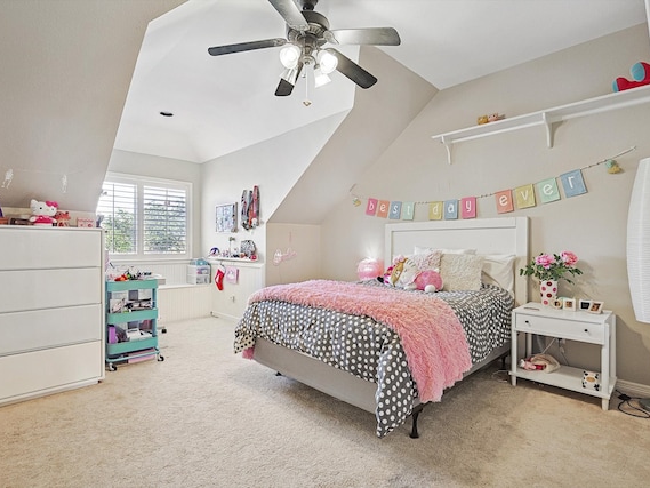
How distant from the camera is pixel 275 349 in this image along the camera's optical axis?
2758 millimetres

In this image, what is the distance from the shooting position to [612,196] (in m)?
2.84

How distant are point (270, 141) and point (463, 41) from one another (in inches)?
97.1

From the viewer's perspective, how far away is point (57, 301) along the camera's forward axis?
2669mm

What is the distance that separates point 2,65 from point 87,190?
117 cm

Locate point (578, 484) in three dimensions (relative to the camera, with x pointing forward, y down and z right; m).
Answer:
(1.71, 1.13, 1.19)

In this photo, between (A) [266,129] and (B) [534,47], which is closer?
(B) [534,47]

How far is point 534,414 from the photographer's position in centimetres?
239

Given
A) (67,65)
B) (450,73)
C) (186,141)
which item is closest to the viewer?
(67,65)

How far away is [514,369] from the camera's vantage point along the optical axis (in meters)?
2.84

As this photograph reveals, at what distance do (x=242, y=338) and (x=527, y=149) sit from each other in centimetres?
302

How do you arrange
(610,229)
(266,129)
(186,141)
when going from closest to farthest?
(610,229), (266,129), (186,141)

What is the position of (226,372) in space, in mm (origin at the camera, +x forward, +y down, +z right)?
(3096, 1121, -864)

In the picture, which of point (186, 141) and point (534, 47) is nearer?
point (534, 47)

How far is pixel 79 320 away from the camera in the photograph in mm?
2774

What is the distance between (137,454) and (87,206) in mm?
2263

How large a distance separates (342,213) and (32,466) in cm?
383

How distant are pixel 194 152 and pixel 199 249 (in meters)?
1.57

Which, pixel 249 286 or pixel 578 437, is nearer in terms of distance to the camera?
pixel 578 437

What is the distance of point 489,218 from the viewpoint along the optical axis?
347cm

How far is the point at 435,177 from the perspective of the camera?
3.89 m

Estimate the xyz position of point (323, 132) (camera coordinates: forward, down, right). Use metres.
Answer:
(3.90, -1.23, -0.02)

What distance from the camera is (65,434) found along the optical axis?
206cm
